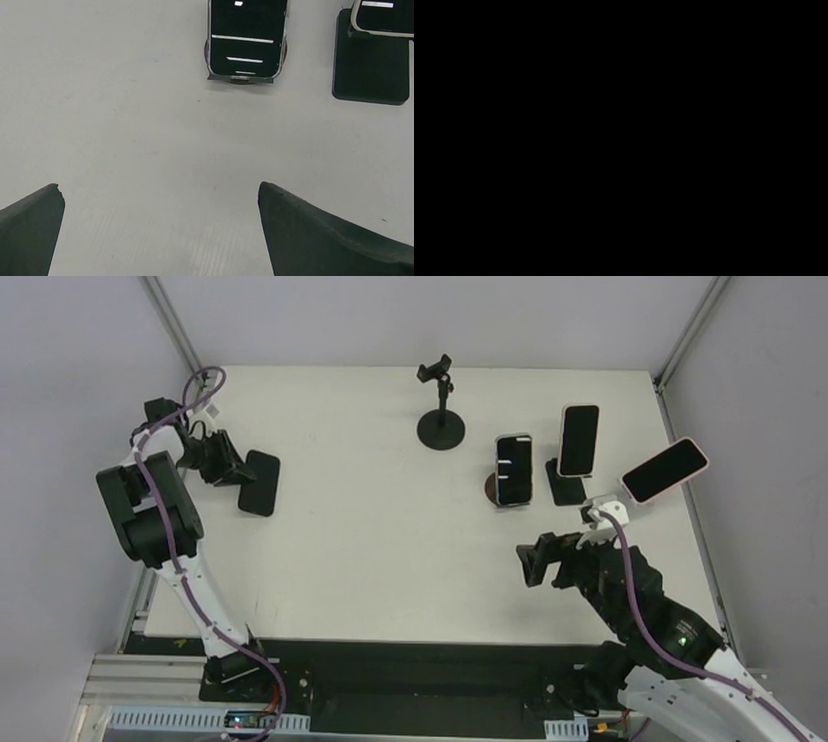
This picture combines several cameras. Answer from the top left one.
Question: Is the tool tip left of the square-based stand at [371, 71]? Return a boolean.
Answer: true

Question: How far does the TCP still need to travel forward to reach the level of the square-based stand at [371, 71]? (Unit: cm) Tell me briefly.
Answer: Around 20.6 centimetres to go.

